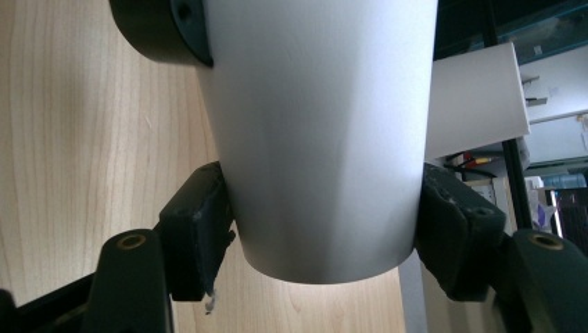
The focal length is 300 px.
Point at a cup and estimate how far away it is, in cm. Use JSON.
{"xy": [319, 139], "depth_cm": 6.6}
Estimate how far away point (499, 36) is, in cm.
127.7
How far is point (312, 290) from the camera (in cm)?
30.8
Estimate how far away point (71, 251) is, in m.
0.161
